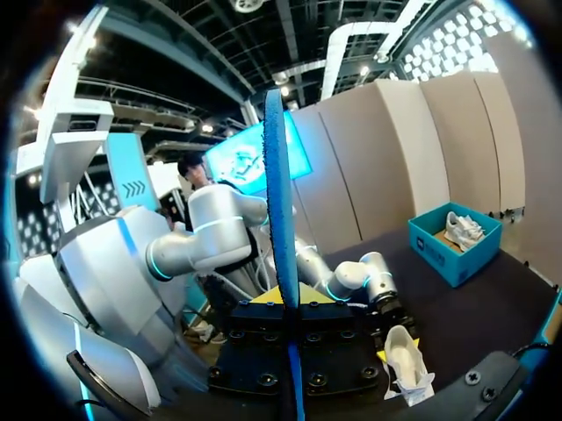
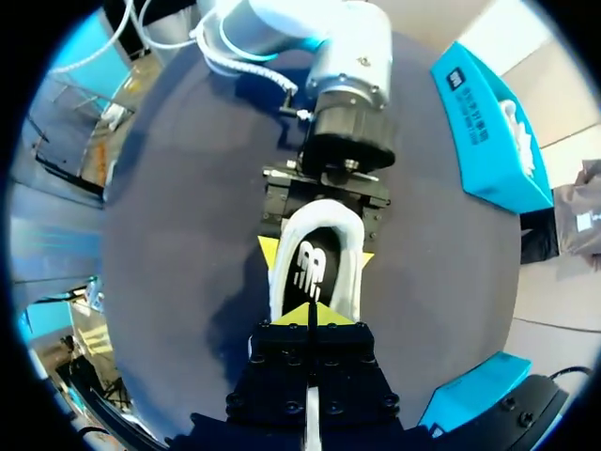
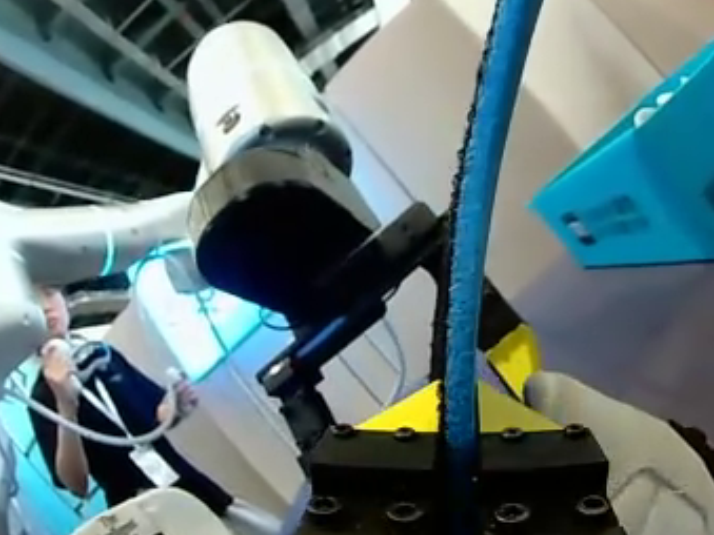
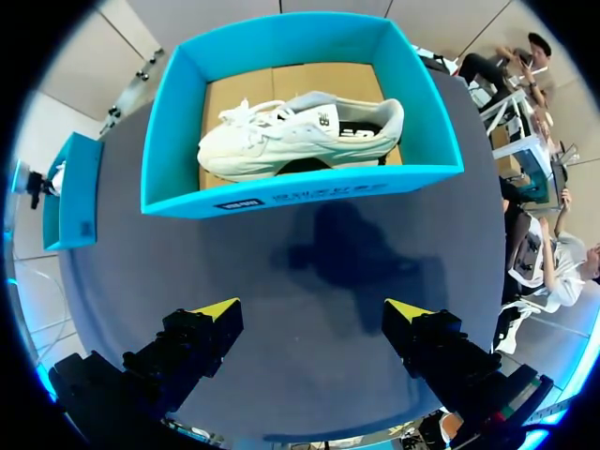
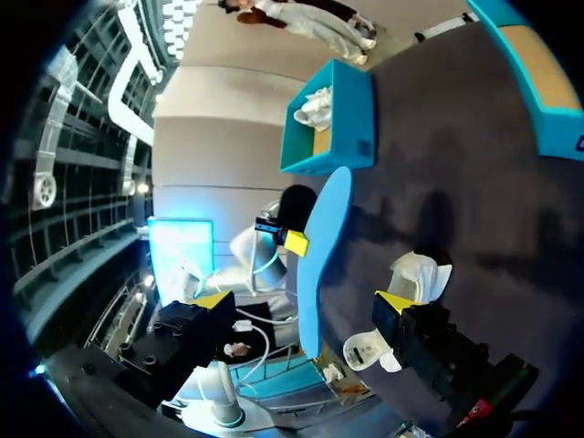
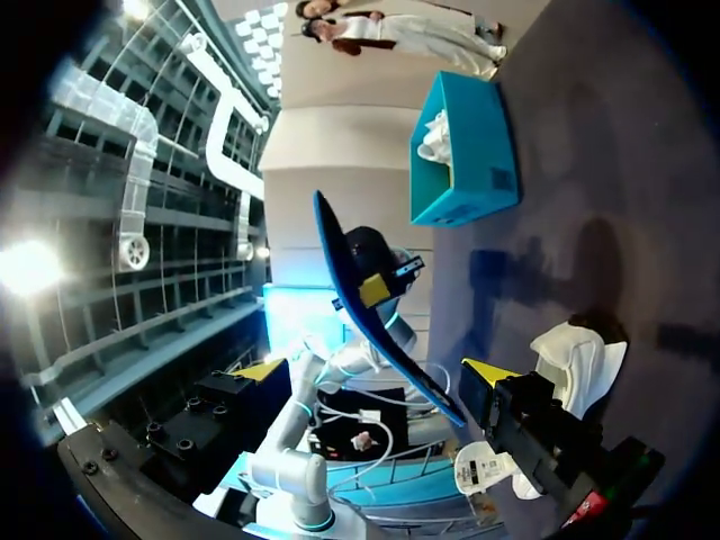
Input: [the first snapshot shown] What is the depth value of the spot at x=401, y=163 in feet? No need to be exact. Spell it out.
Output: five feet
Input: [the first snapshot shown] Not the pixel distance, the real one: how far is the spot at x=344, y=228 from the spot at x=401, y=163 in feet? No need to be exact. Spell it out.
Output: three feet
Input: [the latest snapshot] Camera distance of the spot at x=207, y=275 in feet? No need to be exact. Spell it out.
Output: fifteen feet
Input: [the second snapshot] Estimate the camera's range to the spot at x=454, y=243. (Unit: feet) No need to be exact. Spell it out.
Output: one foot
